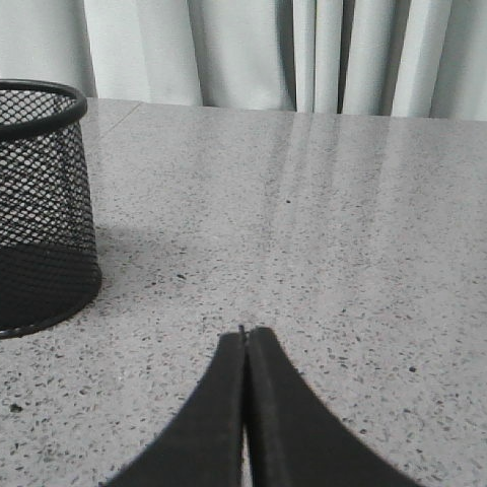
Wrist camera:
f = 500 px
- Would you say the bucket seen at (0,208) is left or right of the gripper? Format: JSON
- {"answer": "left"}
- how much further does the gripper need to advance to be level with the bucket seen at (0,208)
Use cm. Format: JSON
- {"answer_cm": 9.6}
